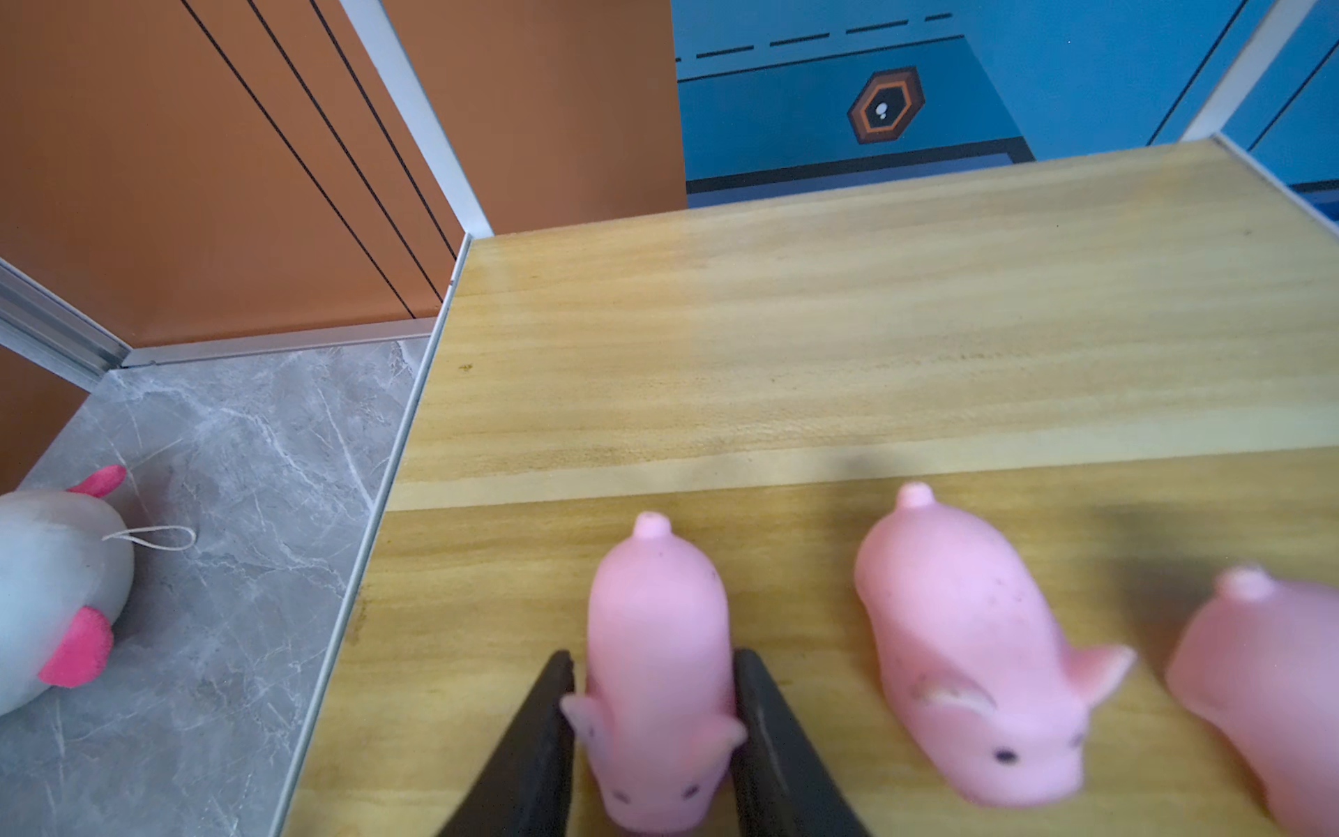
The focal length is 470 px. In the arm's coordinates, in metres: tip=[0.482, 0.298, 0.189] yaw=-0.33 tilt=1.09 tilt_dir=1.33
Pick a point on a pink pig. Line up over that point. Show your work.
Pink pig: at (655, 601)
Spot straight below the gripper: (658, 676)
Error right in the picture ≈ 0.002 m
Error up in the picture ≈ 0.009 m
Picture right, in the arm's axes = (cos(yaw), sin(yaw)) = (cos(-0.33), sin(-0.33)) = (0.946, -0.324)
Picture up, in the arm's axes = (-sin(yaw), cos(yaw)) = (0.324, 0.946)
Move = error right × picture right + error up × picture up = 0.002 × (0.946, -0.324) + 0.009 × (0.324, 0.946) = (0.005, 0.008) m
New position = tip + move = (0.482, 0.298) + (0.005, 0.008) = (0.487, 0.306) m
Length of the move = √(0.005² + 0.008²) = 0.009 m
Already lined up (within 0.02 m)? 0.009 < 0.02, so yes
